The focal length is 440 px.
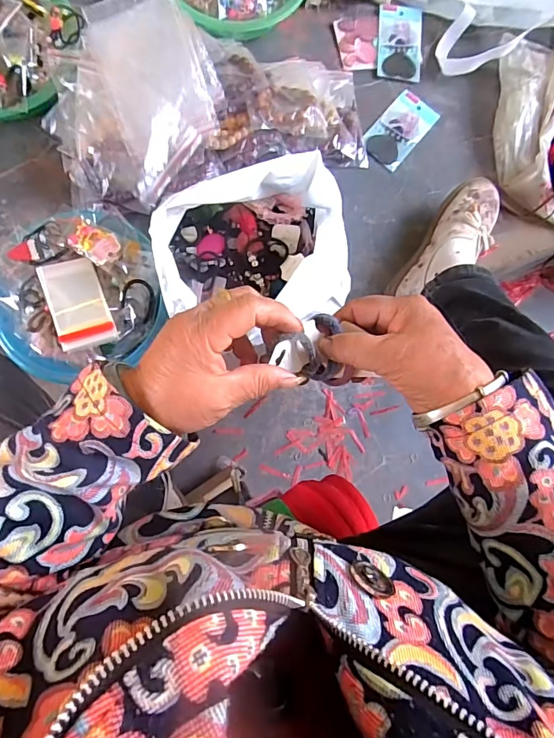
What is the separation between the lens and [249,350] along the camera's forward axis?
322 mm

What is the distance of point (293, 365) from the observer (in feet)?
1.06

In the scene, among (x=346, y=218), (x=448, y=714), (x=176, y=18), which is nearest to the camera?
(x=448, y=714)

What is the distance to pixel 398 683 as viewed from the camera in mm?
148

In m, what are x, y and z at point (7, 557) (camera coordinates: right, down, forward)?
(-0.153, 0.108, 0.252)

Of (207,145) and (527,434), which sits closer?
(527,434)

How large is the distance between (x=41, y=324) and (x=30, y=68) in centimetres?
36.7

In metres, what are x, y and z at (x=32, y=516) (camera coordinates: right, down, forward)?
(-0.142, 0.085, 0.258)

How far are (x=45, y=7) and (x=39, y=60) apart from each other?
0.08 m

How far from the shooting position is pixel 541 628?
0.898ft

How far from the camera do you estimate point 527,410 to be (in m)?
0.27

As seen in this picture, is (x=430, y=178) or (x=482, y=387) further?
(x=430, y=178)

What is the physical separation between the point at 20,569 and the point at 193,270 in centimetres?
45.6

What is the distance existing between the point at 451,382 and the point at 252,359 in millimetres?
135

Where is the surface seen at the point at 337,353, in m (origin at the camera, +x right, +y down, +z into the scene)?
(0.042, -0.010, 0.303)

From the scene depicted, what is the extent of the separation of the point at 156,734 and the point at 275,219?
599 mm

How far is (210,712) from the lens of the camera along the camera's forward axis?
0.12 m

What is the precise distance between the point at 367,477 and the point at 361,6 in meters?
0.84

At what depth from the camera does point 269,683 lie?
0.18m

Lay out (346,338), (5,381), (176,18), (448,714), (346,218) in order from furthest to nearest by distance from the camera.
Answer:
(346,218)
(176,18)
(5,381)
(346,338)
(448,714)

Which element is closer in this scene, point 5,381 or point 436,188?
point 5,381

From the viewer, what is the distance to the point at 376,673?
15.3 centimetres

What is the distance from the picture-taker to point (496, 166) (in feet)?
2.48
